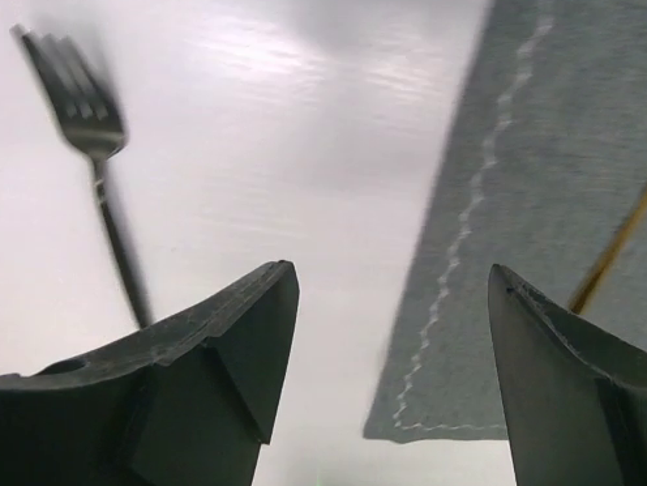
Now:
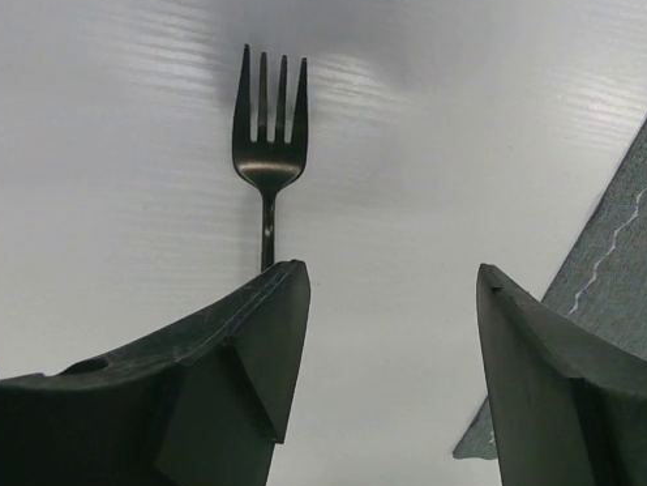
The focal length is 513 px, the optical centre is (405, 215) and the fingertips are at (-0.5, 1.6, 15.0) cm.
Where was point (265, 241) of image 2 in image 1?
[101, 209]
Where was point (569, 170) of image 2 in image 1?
[388, 150]
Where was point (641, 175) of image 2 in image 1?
[468, 157]
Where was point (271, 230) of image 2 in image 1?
[105, 199]
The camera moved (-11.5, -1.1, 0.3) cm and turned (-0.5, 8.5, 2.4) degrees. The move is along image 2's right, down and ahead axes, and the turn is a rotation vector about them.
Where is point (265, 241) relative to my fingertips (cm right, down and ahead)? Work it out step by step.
In image 1: (101, 209)
Lens distortion: small
Without the rotation = (101, 209) rotated by (0.5, -8.5, -2.4) degrees = (-13, 219)
Disparity in x = -13 - 265 = -278 px
Pixels from centre = -13 - 405 = -418 px
Depth = (focal length · move right - pixels from centre · move ahead) / disparity = (513 · (-11.5) - (-418) · 0.3) / (-278) = (-5899.5 - (-125.4)) / (-278) = -5774.1 / (-278) = 20.8 cm
Right of the camera = (x - centre x) · depth / focal length = (265 - 405) · 20.8 / 513 = -5.7 cm
Down from the camera = (y - centre y) · depth / focal length = (241 - 215) · 20.8 / 513 = 1.1 cm
From the fingertips = (right, down, depth) - fingertips = (-5.7, 1.1, 20.8) - (-0.5, 1.6, 15.0) = (-5.2, -0.5, 5.8) cm
Between the fingers? no
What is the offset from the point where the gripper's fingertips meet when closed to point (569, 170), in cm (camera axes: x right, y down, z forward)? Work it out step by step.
In image 1: (388, 150)
Lens distortion: small
Without the rotation = (388, 150) rotated by (0.5, -8.5, -2.4) degrees = (308, 147)
Disparity in x = 308 - 569 = -261 px
Pixels from centre = 308 - 405 = -97 px
Depth = (focal length · move right - pixels from centre · move ahead) / disparity = (513 · (-11.5) - (-97) · 0.3) / (-261) = (-5899.5 - (-29.1)) / (-261) = -5870.4 / (-261) = 22.5 cm
Right of the camera = (x - centre x) · depth / focal length = (569 - 405) · 22.5 / 513 = 7.2 cm
Down from the camera = (y - centre y) · depth / focal length = (170 - 215) · 22.5 / 513 = -2.0 cm
From the fingertips = (right, down, depth) - fingertips = (7.2, -2.0, 22.5) - (-0.5, 1.6, 15.0) = (7.7, -3.6, 7.5) cm
Between the fingers? no
